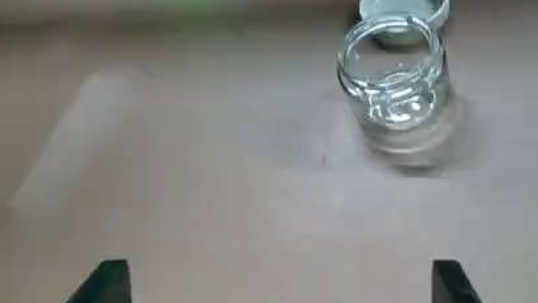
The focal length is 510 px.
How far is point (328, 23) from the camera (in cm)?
52.7
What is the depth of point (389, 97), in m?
0.392
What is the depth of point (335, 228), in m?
0.376
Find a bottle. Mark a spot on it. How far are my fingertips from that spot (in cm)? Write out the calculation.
Where the fingertips would meet: pixel (285, 263), depth: about 15.6 cm
Bottle: pixel (394, 84), depth: about 39.3 cm
Ahead = object depth - fingertip depth = 39.3 - 15.6 = 23.7 cm
Right of the fingertips: about 7.0 cm
Down from the fingertips: about -5.5 cm
Straight-line distance = sqrt(ahead^2 + right^2 + down^2) = sqrt(23.7^2 + 7.0^2 + (-5.5)^2) = 25.3 cm
